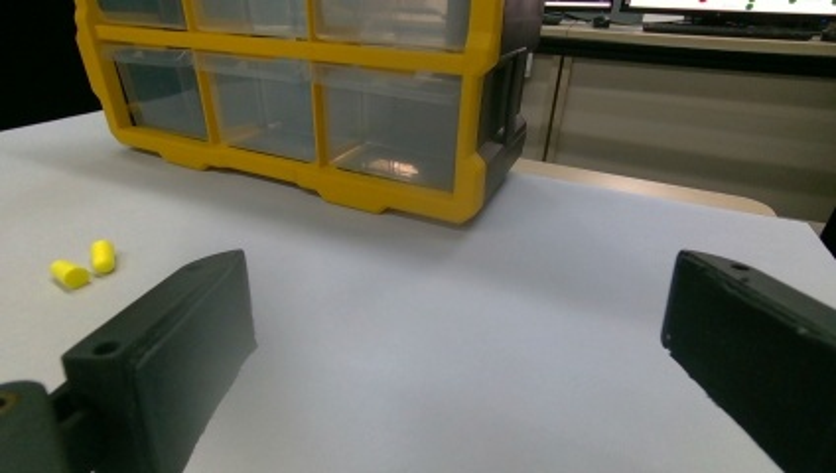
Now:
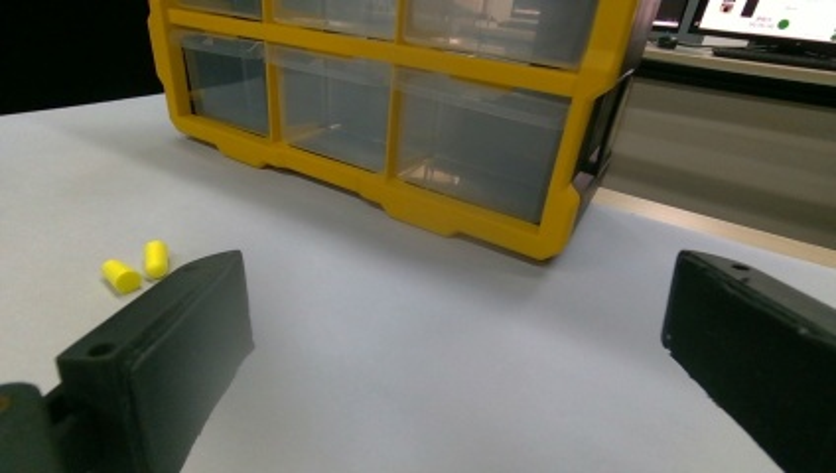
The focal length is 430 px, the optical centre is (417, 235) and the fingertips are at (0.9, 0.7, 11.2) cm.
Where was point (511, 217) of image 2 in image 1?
[430, 189]
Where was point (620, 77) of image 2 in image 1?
[504, 55]
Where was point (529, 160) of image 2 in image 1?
[439, 136]
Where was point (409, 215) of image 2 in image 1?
[342, 198]
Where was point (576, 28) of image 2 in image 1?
[460, 13]
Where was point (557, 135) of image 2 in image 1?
[455, 110]
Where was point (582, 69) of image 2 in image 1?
[466, 50]
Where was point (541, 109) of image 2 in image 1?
[439, 88]
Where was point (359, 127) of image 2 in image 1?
[297, 123]
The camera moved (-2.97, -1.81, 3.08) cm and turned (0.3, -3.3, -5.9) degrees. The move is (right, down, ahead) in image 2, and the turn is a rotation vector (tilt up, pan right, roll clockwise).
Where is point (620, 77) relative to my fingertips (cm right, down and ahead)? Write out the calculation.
In image 1: (504, 55)
Lens distortion: small
With the camera's turn undone = (504, 55) rotated by (-0.3, 3.3, 5.9) degrees = (548, 66)
Shift in x = 548 − 620 = -72 px
Pixels from centre = 548 − 417 = 131 px
Depth = (focal length × move right − pixels from centre × move ahead) / shift = (430 × (-2.97) − 131 × 3.08) / (-72) = (-1277.1 − 403.48) / (-72) = -1680.58 / (-72) = 23.3 cm
Right of the camera = (x − centre x) × depth / focal length = (620 − 417) × 23.3 / 430 = 11.0 cm
Down from the camera = (y − centre y) × depth / focal length = (77 − 235) × 23.3 / 430 = -8.6 cm
From the fingertips = (right, down, depth) − fingertips = (11.0, -8.6, 23.3) − (0.9, 0.7, 11.2) = (10.1, -9.3, 12.1) cm
Would closing now pinch that exact spot? no
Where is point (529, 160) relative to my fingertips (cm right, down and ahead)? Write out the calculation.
In image 1: (439, 136)
Lens distortion: small
With the camera's turn undone = (439, 136) rotated by (-0.3, 3.3, 5.9) degrees = (474, 142)
Shift in x = 474 − 529 = -55 px
Pixels from centre = 474 − 417 = 57 px
Depth = (focal length × move right − pixels from centre × move ahead) / shift = (430 × (-2.97) − 57 × 3.08) / (-55) = (-1277.1 − 175.56) / (-55) = -1452.66 / (-55) = 26.4 cm
Right of the camera = (x − centre x) × depth / focal length = (529 − 417) × 26.4 / 430 = 6.9 cm
Down from the camera = (y − centre y) × depth / focal length = (160 − 235) × 26.4 / 430 = -4.6 cm
From the fingertips = (right, down, depth) − fingertips = (6.9, -4.6, 26.4) − (0.9, 0.7, 11.2) = (6.0, -5.3, 15.2) cm
Would closing now pinch that exact spot? no
